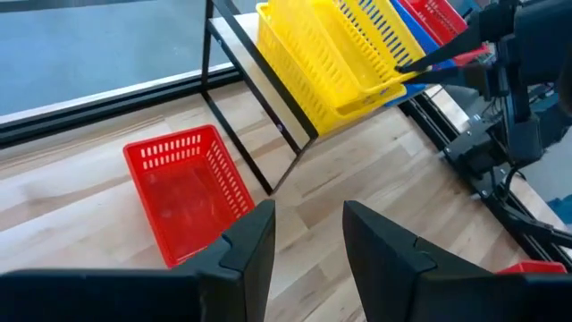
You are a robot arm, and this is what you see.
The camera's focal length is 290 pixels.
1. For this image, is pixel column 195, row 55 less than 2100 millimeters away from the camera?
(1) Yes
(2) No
(1)
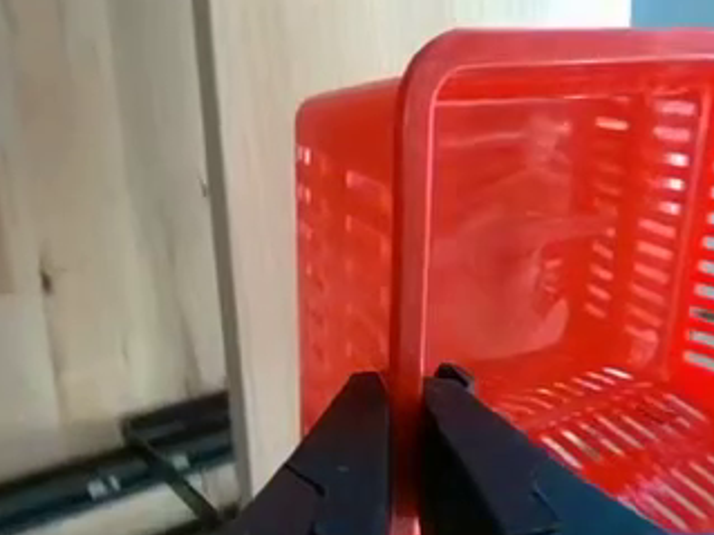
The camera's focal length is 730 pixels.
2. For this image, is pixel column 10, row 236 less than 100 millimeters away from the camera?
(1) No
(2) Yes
(1)
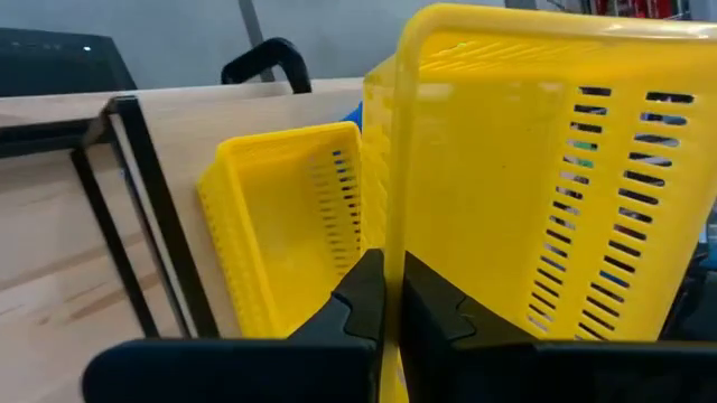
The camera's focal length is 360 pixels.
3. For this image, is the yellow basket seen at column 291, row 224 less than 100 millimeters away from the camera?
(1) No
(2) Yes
(1)
